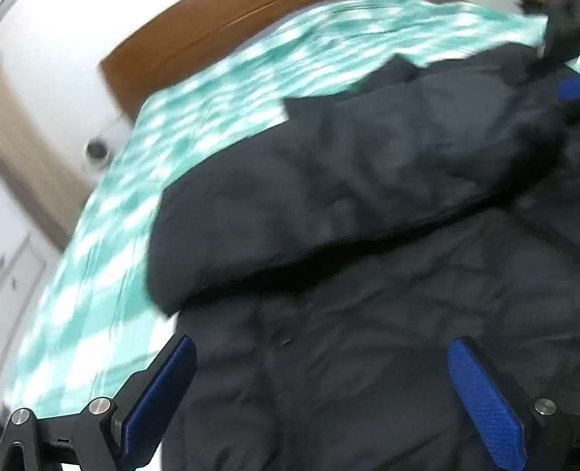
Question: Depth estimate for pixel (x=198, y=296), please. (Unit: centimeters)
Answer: Its depth is about 25.6 cm.

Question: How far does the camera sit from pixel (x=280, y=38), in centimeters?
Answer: Looks like 126.7 cm.

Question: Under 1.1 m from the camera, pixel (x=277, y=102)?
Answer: Yes.

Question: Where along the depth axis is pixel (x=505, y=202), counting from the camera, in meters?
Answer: The camera is 0.191 m from pixel (x=505, y=202).

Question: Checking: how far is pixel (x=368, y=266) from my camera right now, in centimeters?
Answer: 21.4 cm from the camera.

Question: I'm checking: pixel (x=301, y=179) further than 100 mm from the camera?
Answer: Yes.

